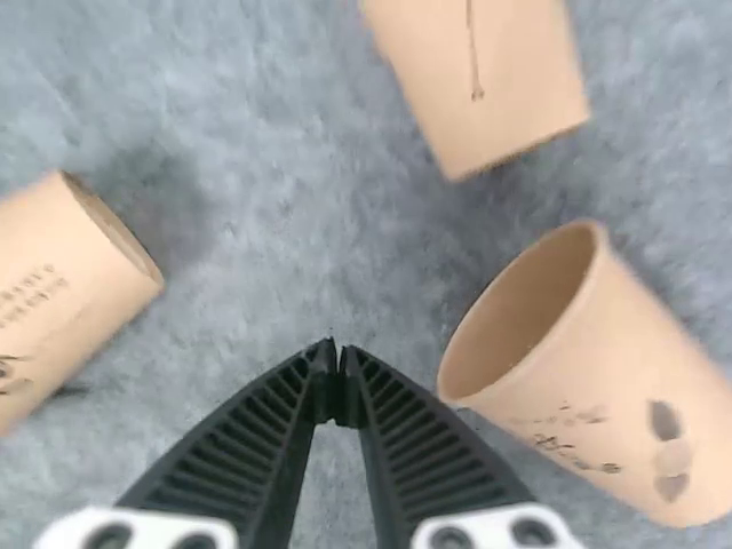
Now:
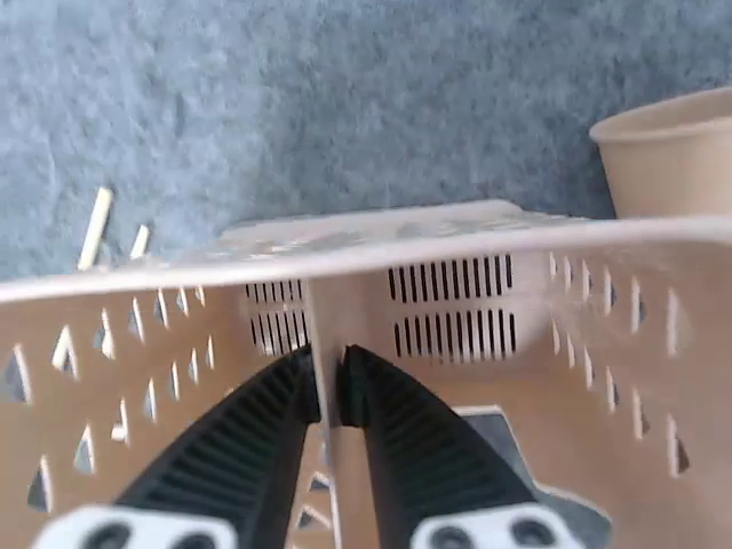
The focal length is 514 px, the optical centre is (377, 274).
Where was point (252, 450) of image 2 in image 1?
on the gripper
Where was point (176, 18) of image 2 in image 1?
out of view
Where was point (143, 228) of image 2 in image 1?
out of view
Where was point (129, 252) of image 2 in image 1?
out of view
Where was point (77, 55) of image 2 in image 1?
out of view
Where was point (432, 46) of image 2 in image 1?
out of view
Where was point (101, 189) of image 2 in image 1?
out of view
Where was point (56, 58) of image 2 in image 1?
out of view
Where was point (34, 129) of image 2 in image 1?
out of view
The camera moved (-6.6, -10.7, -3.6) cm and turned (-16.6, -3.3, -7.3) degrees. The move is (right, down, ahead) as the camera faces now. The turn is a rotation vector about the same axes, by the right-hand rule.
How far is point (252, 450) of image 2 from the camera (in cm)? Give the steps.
Same point in image 1: it moves with the camera, so can't triangulate
Depth by eye ≈ 9.4 cm
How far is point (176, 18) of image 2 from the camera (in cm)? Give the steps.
Same point in image 1: out of view, so can't triangulate
Depth by eye ≈ 21.3 cm
